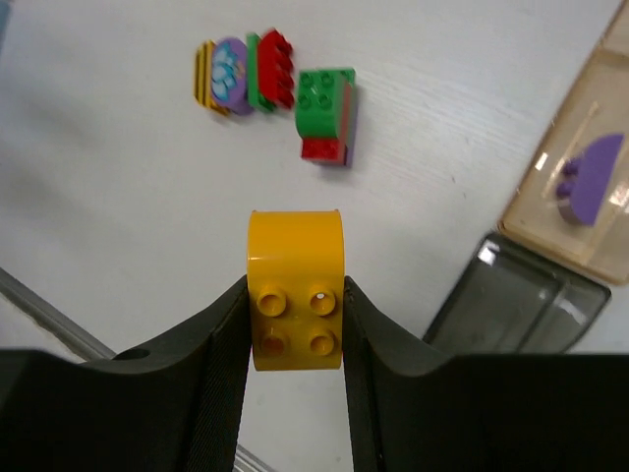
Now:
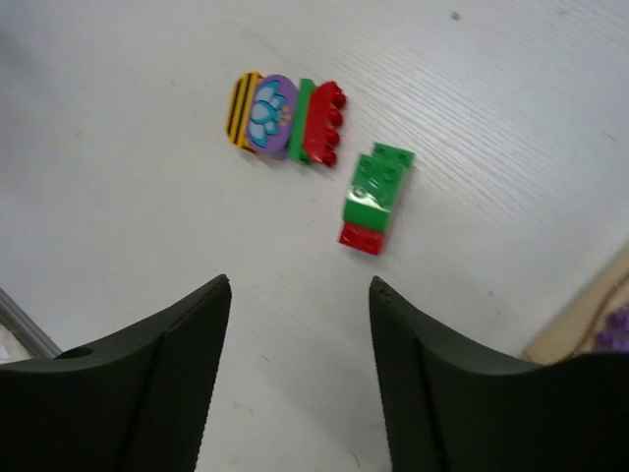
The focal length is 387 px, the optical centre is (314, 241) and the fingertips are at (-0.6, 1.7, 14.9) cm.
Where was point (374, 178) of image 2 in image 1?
[313, 86]
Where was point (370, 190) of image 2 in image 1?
[312, 98]
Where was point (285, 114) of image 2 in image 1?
[240, 68]
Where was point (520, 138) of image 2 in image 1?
[445, 35]
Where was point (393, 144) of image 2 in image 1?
[335, 68]
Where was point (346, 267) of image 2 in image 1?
[320, 192]
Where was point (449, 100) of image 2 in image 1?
[377, 22]
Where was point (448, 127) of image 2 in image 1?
[381, 44]
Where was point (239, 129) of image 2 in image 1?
[205, 91]
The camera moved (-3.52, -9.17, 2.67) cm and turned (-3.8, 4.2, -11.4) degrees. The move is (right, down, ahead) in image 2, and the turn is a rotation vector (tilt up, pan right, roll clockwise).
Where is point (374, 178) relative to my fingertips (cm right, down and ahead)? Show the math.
Match in image 1: (313, 86)
Lens distortion: small
With the camera's turn undone = (313, 86) rotated by (3.8, -4.2, 11.4) degrees = (319, 56)
Disparity in y = 56 - 178 = -122 px
Pixels from centre = 56 - 241 = -185 px
Depth = (focal length · move down - pixels from centre · move ahead) / disparity = (387 · (-9.17) - (-185) · 2.67) / (-122) = (-3548.79 - (-493.95)) / (-122) = -3054.84 / (-122) = 25.0 cm
Right of the camera = (x - centre x) · depth / focal length = (374 - 314) · 25.0 / 387 = 3.9 cm
Down from the camera = (y - centre y) · depth / focal length = (178 - 241) · 25.0 / 387 = -4.1 cm
Offset = (right, down, depth) - fingertips = (3.9, -4.1, 25.0) - (-0.6, 1.7, 14.9) = (4.5, -5.8, 10.1) cm
Is that point where the fingertips would close? no
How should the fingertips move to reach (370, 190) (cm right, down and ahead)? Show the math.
Match in image 1: (312, 98)
Lens distortion: small
With the camera's turn undone = (312, 98) rotated by (3.8, -4.2, 11.4) degrees = (315, 68)
Disparity in y = 68 - 190 = -122 px
Pixels from centre = 68 - 241 = -173 px
Depth = (focal length · move down - pixels from centre · move ahead) / disparity = (387 · (-9.17) - (-173) · 2.67) / (-122) = (-3548.79 - (-461.91)) / (-122) = -3086.88 / (-122) = 25.3 cm
Right of the camera = (x - centre x) · depth / focal length = (370 - 314) · 25.3 / 387 = 3.7 cm
Down from the camera = (y - centre y) · depth / focal length = (190 - 241) · 25.3 / 387 = -3.3 cm
Offset = (right, down, depth) - fingertips = (3.7, -3.3, 25.3) - (-0.6, 1.7, 14.9) = (4.3, -5.0, 10.4) cm
Is that point where the fingertips would close? no
